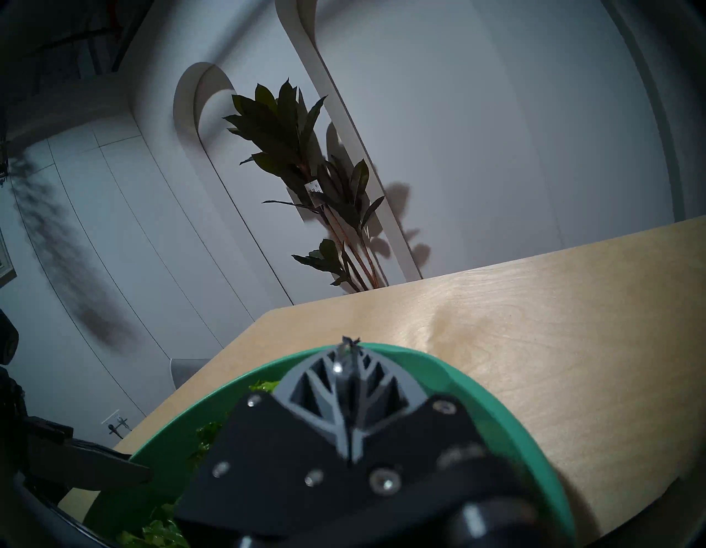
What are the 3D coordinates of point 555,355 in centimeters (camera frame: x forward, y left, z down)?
(17.6, -15.0, 5.9)

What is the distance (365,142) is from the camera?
1452 millimetres

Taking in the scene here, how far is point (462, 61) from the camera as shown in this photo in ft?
3.422

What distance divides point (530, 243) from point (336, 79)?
1.333 metres

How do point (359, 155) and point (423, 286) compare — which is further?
point (359, 155)

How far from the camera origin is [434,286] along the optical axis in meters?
0.359

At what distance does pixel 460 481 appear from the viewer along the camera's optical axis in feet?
0.165

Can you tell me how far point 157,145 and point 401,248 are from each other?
7.289 feet

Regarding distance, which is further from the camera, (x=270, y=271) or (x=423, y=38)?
(x=270, y=271)

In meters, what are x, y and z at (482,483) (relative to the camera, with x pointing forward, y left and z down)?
(0.050, -0.028, 0.045)

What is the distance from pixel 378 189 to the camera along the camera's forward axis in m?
1.515

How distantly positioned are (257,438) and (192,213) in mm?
2633

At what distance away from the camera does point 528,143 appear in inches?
42.50

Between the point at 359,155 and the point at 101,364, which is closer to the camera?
the point at 359,155

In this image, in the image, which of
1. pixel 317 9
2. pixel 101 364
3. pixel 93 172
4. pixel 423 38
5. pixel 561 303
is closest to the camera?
pixel 561 303

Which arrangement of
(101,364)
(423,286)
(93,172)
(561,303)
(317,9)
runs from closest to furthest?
(561,303), (423,286), (317,9), (101,364), (93,172)

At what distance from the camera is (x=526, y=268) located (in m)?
0.290

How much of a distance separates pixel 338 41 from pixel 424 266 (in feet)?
4.383

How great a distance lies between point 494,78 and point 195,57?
176.8 cm

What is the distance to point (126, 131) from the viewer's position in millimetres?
1940

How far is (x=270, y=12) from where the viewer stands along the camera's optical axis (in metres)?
1.121

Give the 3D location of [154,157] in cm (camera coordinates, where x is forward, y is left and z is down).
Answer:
(212.4, 172.0, -102.7)

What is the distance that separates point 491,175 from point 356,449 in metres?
1.443
